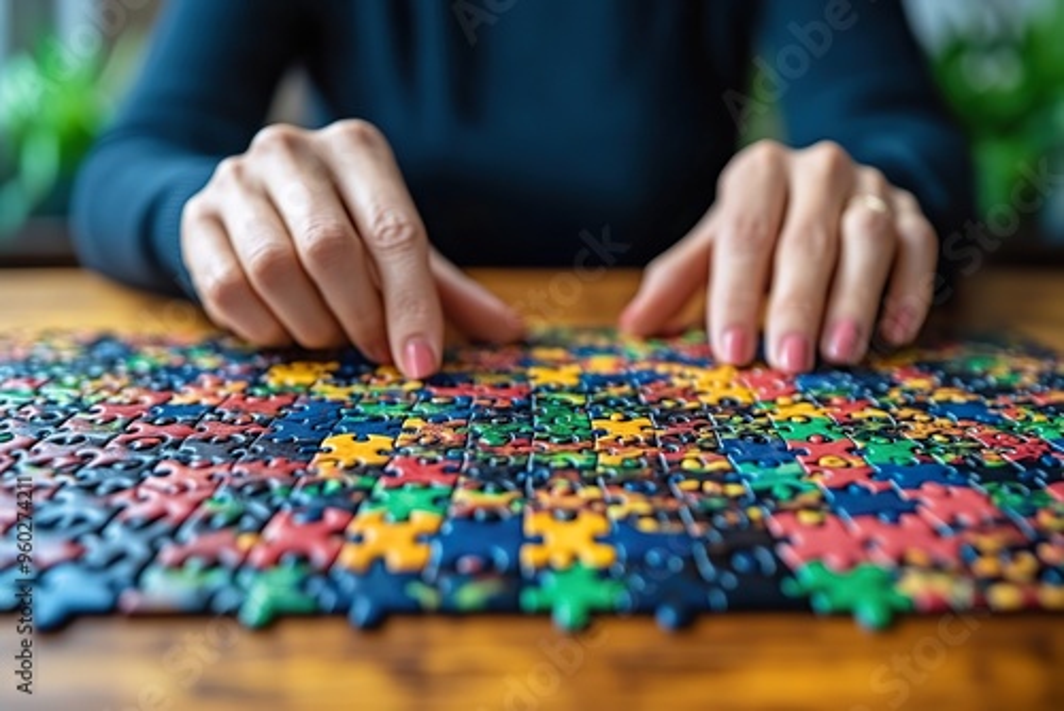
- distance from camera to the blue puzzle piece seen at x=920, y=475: 15.1 inches
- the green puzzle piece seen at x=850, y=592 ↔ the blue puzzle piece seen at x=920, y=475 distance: 2.3 inches
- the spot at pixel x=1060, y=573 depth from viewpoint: 13.6 inches
